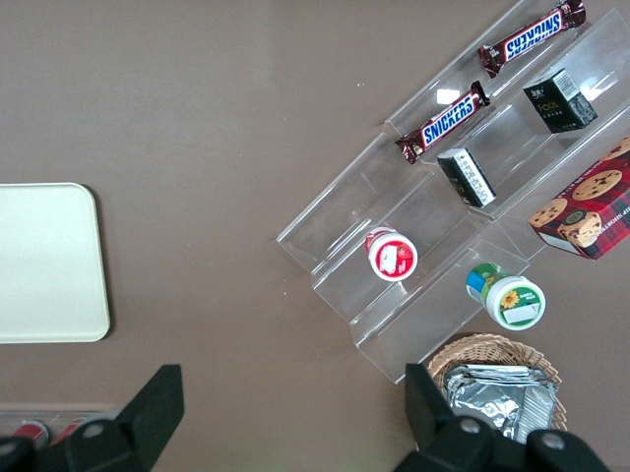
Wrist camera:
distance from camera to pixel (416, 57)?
22.3 inches.

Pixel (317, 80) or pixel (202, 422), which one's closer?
Pixel (317, 80).

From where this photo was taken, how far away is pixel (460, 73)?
22.2 inches.

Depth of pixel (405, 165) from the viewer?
23.3 inches.

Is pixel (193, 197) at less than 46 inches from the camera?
Yes.

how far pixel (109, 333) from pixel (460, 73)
26.7 inches.

